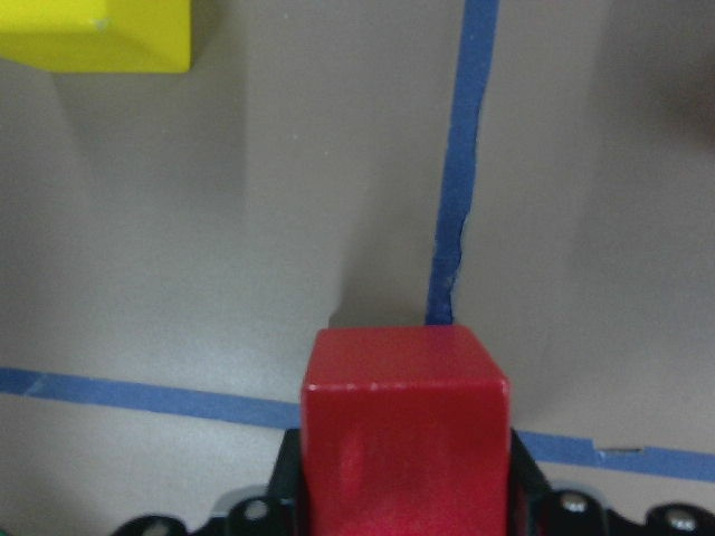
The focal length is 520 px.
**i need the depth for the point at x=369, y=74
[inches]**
6.2

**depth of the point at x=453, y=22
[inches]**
6.1

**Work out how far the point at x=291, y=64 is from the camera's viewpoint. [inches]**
6.3

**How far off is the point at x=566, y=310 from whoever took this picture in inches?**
6.5

